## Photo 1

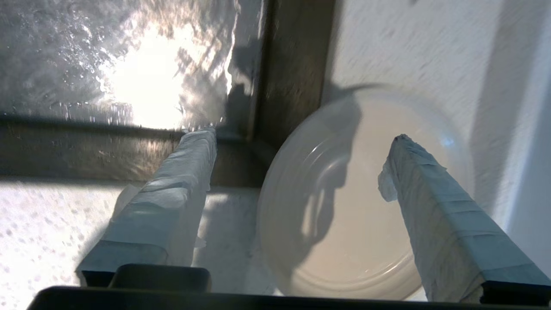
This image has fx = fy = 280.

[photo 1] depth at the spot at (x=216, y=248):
22.8 cm
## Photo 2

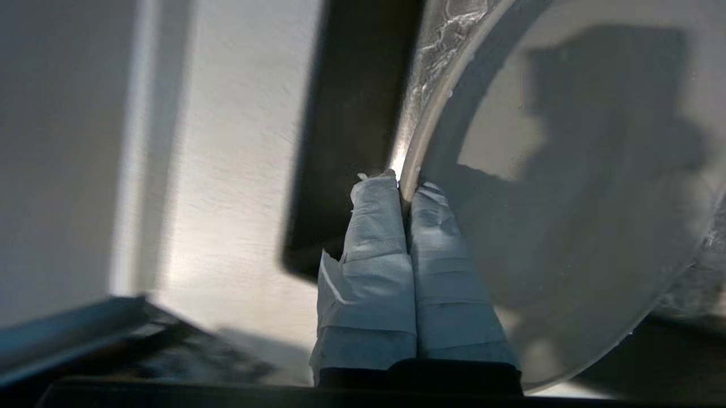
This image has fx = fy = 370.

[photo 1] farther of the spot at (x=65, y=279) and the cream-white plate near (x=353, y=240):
the cream-white plate near (x=353, y=240)
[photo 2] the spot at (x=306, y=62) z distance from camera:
32.9 cm
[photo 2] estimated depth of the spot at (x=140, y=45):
36.5 cm
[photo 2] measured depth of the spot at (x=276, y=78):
33.8 cm
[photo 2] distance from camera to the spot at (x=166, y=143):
39.3 cm
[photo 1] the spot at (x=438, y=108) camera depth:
24.7 cm
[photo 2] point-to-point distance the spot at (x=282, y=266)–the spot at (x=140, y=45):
26.3 cm
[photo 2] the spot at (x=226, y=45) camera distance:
35.5 cm
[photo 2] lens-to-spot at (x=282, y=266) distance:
35.2 cm
